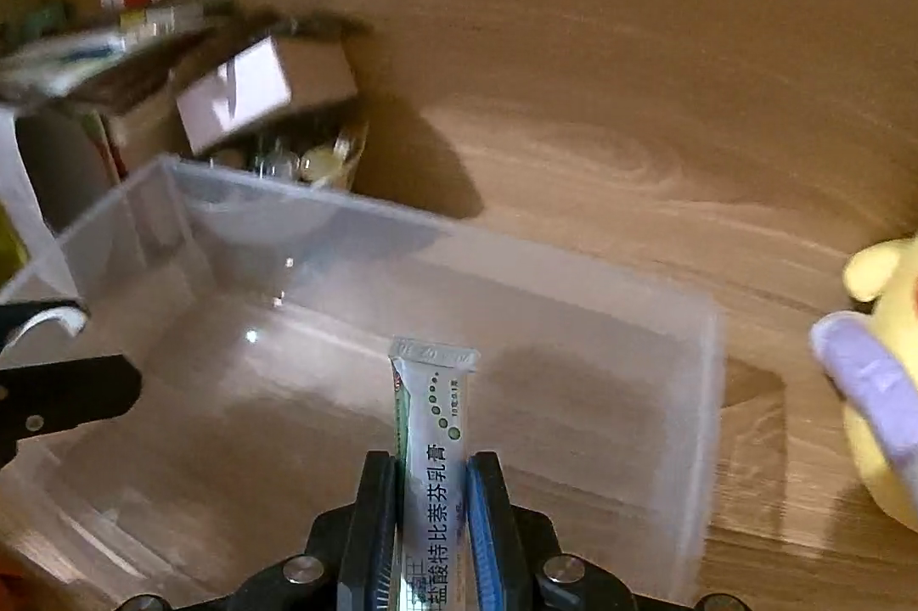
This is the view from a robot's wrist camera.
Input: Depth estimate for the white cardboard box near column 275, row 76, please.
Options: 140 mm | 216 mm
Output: 216 mm
